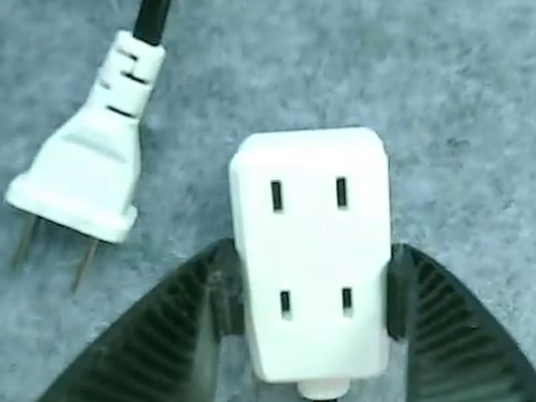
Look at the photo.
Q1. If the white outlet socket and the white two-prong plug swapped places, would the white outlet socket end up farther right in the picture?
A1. No

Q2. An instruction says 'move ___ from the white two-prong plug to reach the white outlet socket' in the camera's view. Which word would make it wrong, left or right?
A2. Left

